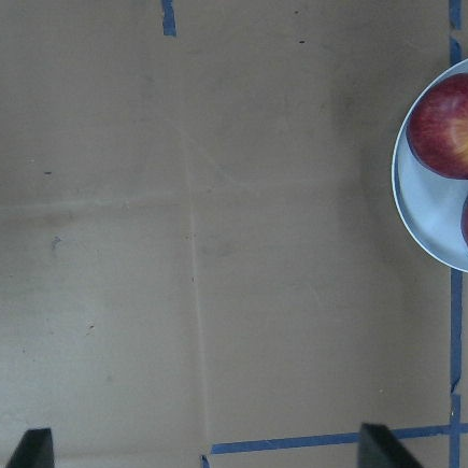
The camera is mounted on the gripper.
In the unaltered camera image, is the red apple at (464, 125) to the right or left of the gripper? Answer in JSON.
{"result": "right"}

If the camera image were accidentally flipped horizontally once, which side of the gripper would the red apple at (464, 125) be on, left or right? Answer in JSON.
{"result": "left"}

